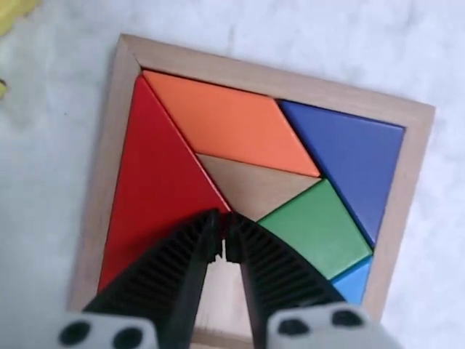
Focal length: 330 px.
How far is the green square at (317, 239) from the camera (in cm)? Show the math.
True size ≈ 3.5 cm
Opposite edges: (292, 200), (340, 274)
Size in the image = √((340 - 292)² + (274 - 200)²) = 88 px
Distance = focal length · true size / size in the image = 330 · 3.5 / 88 = 13.1 cm
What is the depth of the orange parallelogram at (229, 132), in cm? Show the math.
True size ≈ 2.5 cm
Opposite edges: (224, 158), (239, 90)
Size in the image = √((239 - 224)² + (158 - 90)²) = 70 px
Distance = focal length · true size / size in the image = 330 · 2.5 / 70 = 11.8 cm
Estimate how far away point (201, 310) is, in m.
0.136
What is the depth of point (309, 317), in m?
0.076
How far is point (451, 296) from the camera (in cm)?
13.6
